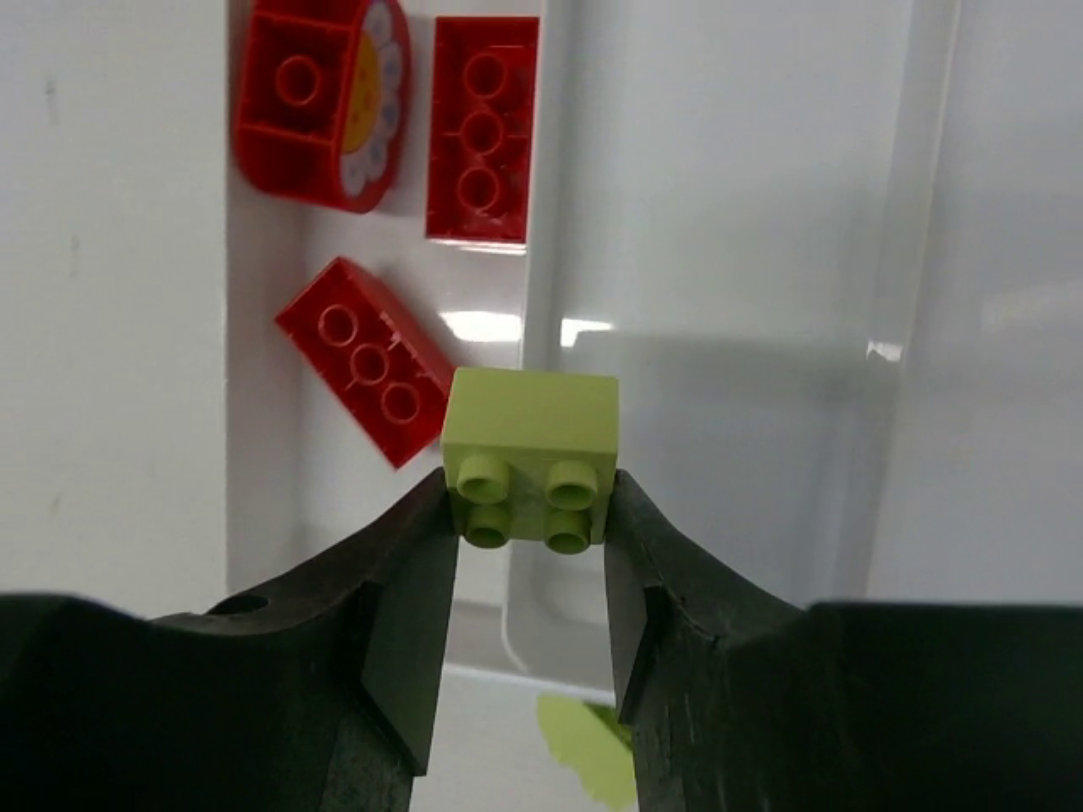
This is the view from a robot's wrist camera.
Turn the image upside down: which of the red bricks or the yellow-green brick located at (530,432) would now appear higher?
Answer: the yellow-green brick
After mirroring the image top-to-bottom, which would appear higher, the yellow-green brick located at (530,432) or the red bricks?
Answer: the yellow-green brick
Suppose a cable pulls the red bricks and the yellow-green brick located at (530,432) toward the lens at the same speed. Does the red bricks arrive first?
Answer: no
If they were matching objects, which would take up fewer pixels in this wrist-camera shot, the red bricks or the yellow-green brick located at (530,432)?
Answer: the red bricks
